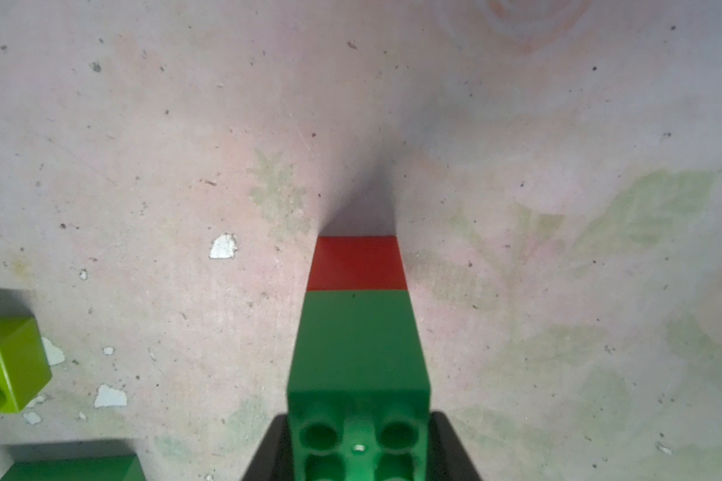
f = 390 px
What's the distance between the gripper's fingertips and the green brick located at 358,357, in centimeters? It measures 1.7 cm.
